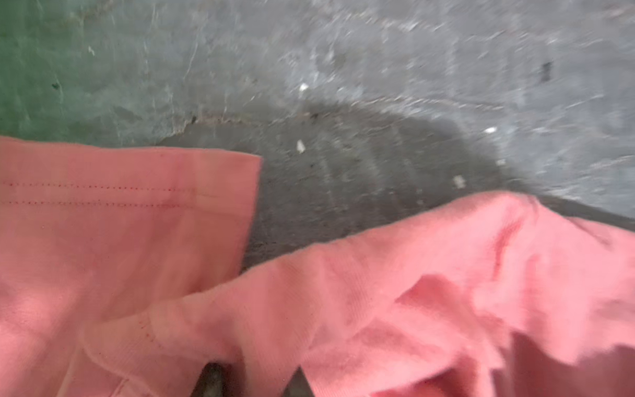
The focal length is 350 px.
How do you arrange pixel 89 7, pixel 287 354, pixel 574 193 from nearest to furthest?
pixel 287 354 < pixel 89 7 < pixel 574 193

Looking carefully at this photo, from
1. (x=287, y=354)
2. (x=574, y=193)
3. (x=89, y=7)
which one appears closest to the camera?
(x=287, y=354)

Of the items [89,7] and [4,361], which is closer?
[4,361]

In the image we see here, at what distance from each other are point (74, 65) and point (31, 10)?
2.9 cm

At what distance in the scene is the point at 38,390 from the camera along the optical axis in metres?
0.113

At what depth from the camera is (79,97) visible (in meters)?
0.129

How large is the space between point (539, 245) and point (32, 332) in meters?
0.195

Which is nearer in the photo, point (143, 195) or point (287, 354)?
point (287, 354)

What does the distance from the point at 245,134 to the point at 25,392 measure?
123 mm

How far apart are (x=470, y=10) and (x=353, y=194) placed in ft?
0.318

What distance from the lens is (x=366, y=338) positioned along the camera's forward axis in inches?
5.17

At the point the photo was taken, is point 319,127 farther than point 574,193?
No

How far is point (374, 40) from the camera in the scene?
6.39 inches

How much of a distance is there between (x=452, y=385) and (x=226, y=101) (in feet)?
0.446

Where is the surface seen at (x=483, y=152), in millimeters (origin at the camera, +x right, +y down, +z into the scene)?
(71, -19, 173)

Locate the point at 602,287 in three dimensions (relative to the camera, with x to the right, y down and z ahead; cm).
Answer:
(10.9, 3.2, 16.3)

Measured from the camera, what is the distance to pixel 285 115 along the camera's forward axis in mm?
151

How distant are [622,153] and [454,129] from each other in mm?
80

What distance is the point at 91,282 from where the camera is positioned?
0.396 feet

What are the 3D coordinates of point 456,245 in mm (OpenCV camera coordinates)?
(48, 15, 139)

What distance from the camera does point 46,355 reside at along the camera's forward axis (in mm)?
114

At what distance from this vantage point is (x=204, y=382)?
0.080 meters

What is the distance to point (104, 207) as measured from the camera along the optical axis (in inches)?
4.89
